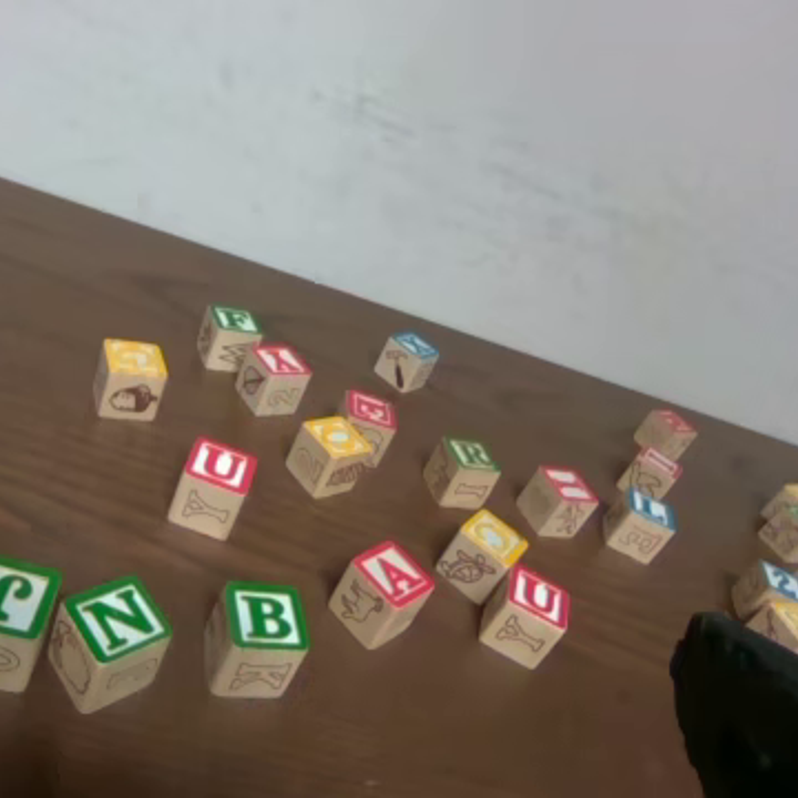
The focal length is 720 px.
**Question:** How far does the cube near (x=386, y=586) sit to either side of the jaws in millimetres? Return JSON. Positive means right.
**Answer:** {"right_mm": 29}

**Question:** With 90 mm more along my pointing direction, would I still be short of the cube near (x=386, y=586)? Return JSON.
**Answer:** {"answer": true}

